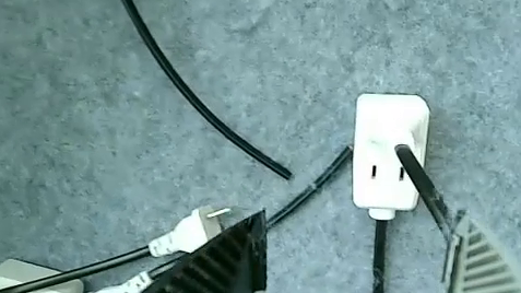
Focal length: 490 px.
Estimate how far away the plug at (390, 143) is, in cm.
21.7
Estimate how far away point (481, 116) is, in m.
0.218
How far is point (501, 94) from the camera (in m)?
0.214
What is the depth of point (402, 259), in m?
0.242
